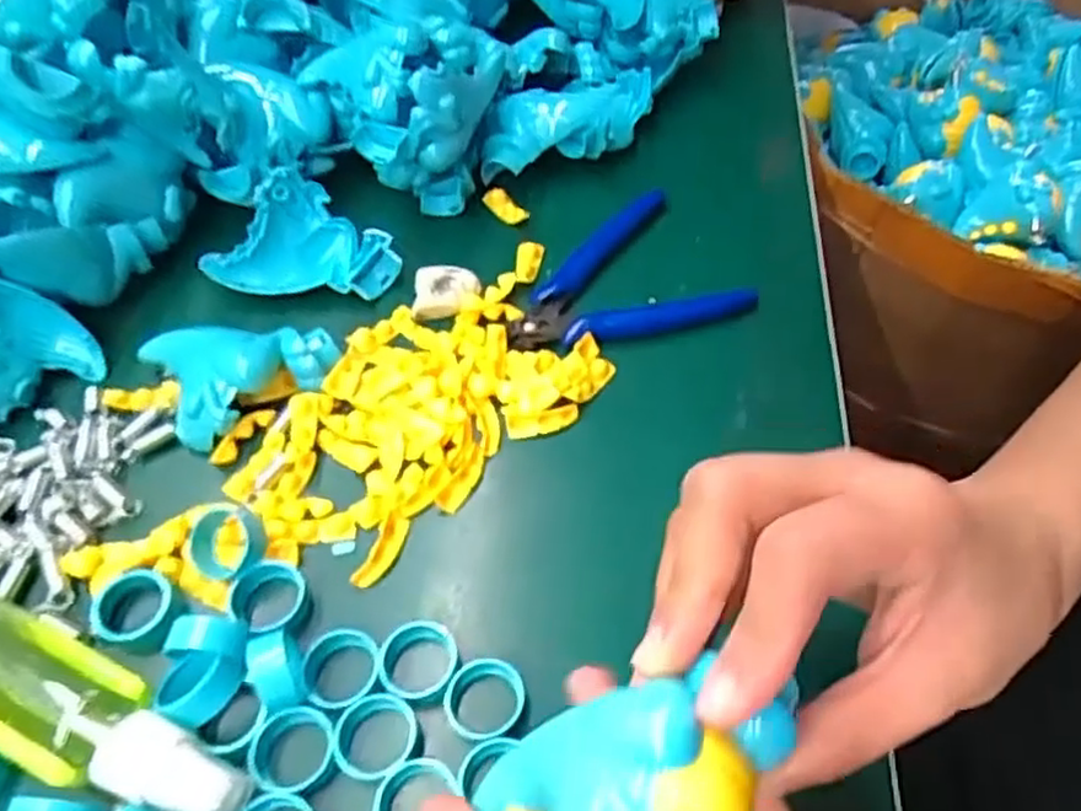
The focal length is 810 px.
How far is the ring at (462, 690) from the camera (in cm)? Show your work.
Edge pixels: (442, 700), (526, 700)
True size ~ 2.9 cm
Apparent size = 526 - 442 = 84 px
Distance from the camera = focal length * true size / apparent size = 810 * 2.9 / 84 = 28.0 cm
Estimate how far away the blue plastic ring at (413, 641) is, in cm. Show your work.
Edge pixels: (420, 619), (420, 703)
True size ~ 2.9 cm
Apparent size = 703 - 619 = 84 px
Distance from the camera = focal length * true size / apparent size = 810 * 2.9 / 84 = 28.0 cm
